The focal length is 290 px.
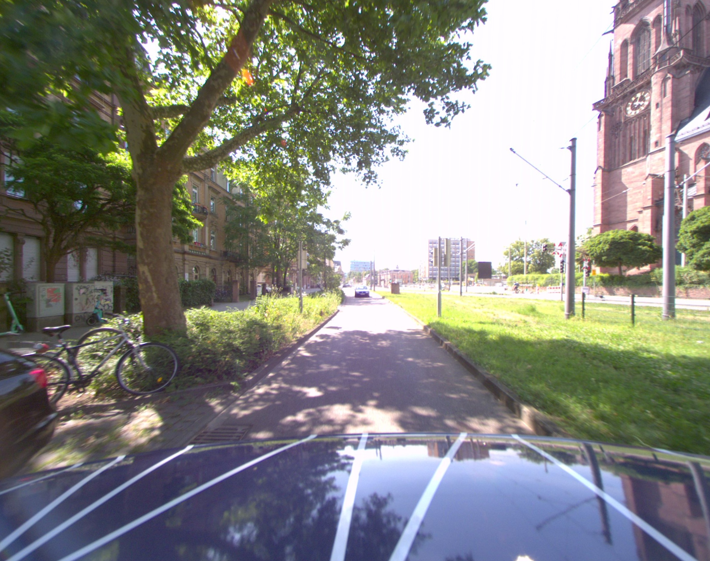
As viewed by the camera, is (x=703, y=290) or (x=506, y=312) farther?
(x=703, y=290)

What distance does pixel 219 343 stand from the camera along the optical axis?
524 cm

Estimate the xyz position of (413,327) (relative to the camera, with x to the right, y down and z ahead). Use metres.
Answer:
(2.16, 1.72, 10.51)

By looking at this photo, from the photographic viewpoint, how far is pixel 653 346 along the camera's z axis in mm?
6915

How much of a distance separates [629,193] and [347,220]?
45.9m

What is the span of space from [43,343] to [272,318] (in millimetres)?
5682

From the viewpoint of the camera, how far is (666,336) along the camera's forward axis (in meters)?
7.89

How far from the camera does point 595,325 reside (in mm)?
10288

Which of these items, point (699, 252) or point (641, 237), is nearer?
point (699, 252)

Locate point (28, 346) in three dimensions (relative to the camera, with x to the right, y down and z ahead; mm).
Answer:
(-3816, 776, 3543)

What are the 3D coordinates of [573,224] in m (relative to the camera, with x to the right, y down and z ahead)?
(8.80, -2.23, 11.46)

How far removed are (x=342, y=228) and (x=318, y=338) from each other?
27.5m

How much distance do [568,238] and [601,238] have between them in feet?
95.5

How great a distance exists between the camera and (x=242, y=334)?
5.93 m

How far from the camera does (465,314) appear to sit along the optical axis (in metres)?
14.6

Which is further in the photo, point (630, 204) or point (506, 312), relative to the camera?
point (630, 204)

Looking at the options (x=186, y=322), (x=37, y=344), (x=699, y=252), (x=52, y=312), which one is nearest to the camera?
(x=37, y=344)

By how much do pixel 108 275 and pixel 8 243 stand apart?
3636 millimetres

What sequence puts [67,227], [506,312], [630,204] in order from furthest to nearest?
[630,204]
[506,312]
[67,227]

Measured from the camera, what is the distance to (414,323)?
441 inches

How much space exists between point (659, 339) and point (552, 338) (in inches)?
115

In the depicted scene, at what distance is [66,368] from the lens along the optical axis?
3.70 m

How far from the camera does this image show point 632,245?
30.2m
